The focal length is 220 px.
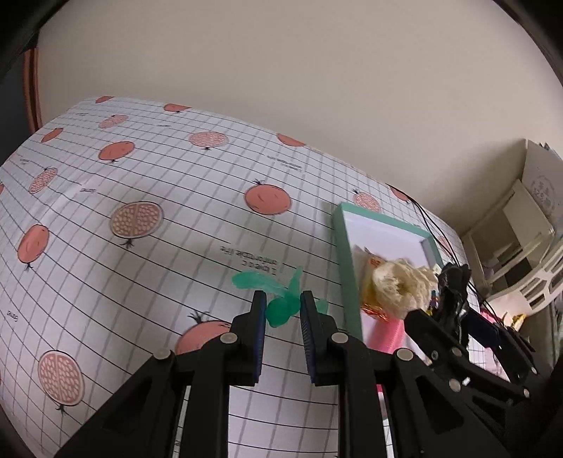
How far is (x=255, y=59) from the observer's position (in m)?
0.31

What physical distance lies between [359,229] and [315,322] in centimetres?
26.5

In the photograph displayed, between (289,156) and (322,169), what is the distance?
70 millimetres

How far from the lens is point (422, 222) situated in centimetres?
43.2

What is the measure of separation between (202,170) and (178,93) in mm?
268

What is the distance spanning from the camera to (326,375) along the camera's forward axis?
66 mm

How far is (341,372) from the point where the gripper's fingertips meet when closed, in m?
0.07

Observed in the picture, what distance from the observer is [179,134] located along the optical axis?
334 millimetres

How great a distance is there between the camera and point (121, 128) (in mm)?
298

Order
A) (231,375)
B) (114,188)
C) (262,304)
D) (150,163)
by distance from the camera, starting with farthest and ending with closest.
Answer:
(150,163)
(114,188)
(262,304)
(231,375)

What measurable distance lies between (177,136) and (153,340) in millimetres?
341

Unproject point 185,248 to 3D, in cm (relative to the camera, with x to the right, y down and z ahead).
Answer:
(-10.2, 0.5, 22.1)

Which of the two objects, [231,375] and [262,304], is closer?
[231,375]

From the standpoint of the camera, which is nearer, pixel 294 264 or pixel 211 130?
pixel 294 264

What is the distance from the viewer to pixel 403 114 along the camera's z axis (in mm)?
348

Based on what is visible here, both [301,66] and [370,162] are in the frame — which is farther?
[370,162]

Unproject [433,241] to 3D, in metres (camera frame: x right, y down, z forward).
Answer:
(0.298, -0.006, 0.341)

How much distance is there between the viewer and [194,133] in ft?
1.14

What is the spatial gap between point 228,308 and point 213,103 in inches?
16.74

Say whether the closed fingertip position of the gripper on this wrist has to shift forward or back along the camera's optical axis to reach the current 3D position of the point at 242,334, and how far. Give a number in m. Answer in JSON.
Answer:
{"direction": "back", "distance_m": 0.050}

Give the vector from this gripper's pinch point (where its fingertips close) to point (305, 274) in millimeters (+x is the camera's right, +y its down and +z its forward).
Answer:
(31, 1, 122)

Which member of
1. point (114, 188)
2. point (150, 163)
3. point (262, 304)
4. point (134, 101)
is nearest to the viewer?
point (262, 304)

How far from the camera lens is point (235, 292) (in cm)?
21.3

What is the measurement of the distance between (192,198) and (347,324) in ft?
0.81

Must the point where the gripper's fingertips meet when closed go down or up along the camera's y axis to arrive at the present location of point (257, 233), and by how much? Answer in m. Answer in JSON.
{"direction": "up", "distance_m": 0.048}

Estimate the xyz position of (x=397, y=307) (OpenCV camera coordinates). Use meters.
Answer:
(0.126, 0.067, 0.200)

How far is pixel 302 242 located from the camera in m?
0.28
